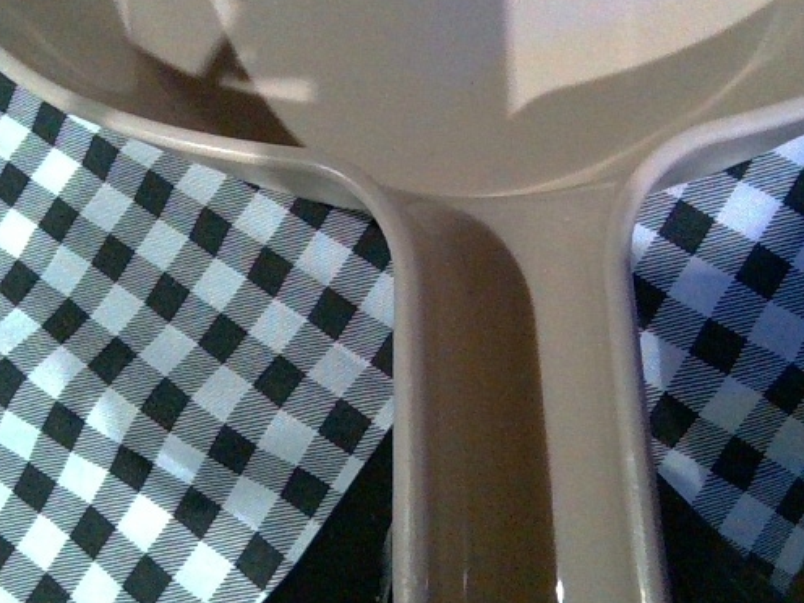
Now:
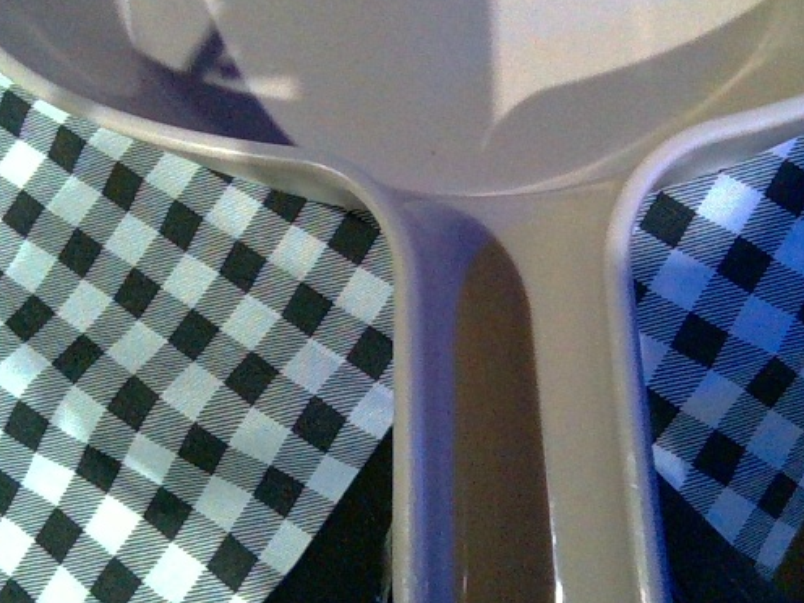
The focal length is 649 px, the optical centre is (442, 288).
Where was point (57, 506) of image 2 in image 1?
[91, 504]
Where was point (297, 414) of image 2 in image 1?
[323, 416]
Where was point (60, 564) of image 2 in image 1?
[94, 561]
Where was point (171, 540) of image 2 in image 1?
[200, 538]
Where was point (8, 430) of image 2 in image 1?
[45, 429]
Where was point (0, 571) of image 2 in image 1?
[36, 566]
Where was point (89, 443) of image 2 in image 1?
[123, 443]
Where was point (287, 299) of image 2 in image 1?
[313, 303]
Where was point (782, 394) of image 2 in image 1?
[800, 401]
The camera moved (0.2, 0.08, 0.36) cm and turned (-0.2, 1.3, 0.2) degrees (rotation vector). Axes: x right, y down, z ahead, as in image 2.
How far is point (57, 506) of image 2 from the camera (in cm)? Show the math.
Match in image 1: (91, 504)
Lens distortion: small
Without the rotation = (91, 504) rotated by (0.2, -1.3, -0.2) degrees = (73, 505)
Disparity in x = 73 - 57 = 16 px
Pixels from centre = 73 - 442 = -369 px
Depth = (focal length * move right - pixels from centre * move ahead) / disparity = (649 * 0.2 - (-369) * 0.36) / 16 = (129.8 - (-132.84)) / 16 = 262.64 / 16 = 16.4 cm
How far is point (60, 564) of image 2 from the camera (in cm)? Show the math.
Match in image 1: (94, 561)
Lens distortion: small
Without the rotation = (94, 561) rotated by (0.2, -1.3, -0.2) degrees = (76, 563)
Disparity in x = 76 - 60 = 16 px
Pixels from centre = 76 - 442 = -366 px
Depth = (focal length * move right - pixels from centre * move ahead) / disparity = (649 * 0.2 - (-366) * 0.36) / 16 = (129.8 - (-131.76)) / 16 = 261.56 / 16 = 16.3 cm
